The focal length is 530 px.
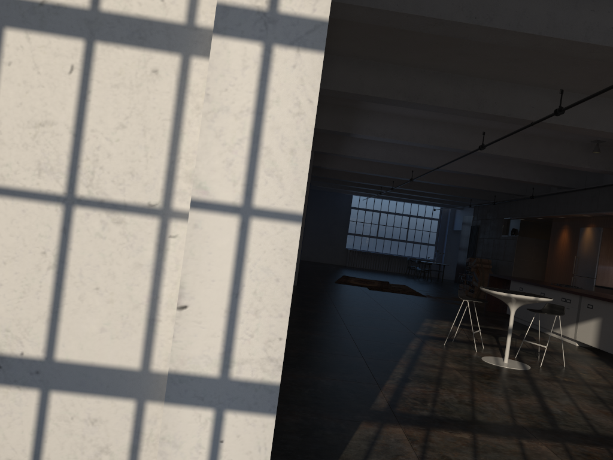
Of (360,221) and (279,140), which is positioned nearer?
(279,140)

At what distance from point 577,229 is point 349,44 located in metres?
9.43

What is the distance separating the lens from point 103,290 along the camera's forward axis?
6.60 ft

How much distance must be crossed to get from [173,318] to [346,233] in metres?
24.7

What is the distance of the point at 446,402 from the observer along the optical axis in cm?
483

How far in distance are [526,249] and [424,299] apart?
164 inches

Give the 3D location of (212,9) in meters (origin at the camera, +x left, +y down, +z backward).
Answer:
(0.44, -0.88, -2.02)

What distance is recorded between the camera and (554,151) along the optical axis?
10915mm

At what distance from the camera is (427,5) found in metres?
4.85

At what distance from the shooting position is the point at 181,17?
201cm

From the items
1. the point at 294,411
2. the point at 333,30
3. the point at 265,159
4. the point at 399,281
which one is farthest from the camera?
the point at 399,281

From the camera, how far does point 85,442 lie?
6.62 ft

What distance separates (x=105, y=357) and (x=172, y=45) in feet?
3.98

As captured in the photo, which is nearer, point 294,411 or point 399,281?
point 294,411

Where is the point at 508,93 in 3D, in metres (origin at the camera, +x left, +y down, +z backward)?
(-2.66, -2.19, -7.86)

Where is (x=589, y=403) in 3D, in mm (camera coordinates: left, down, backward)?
(-2703, 1675, -5490)

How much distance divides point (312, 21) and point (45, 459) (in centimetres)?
191

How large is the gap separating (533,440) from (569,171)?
11396 mm

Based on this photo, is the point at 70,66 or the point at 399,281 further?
the point at 399,281

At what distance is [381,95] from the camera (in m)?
7.73

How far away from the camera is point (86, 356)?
2011mm

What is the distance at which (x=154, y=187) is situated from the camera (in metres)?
2.02

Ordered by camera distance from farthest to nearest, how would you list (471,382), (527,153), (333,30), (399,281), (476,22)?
(399,281) > (527,153) > (333,30) > (471,382) > (476,22)
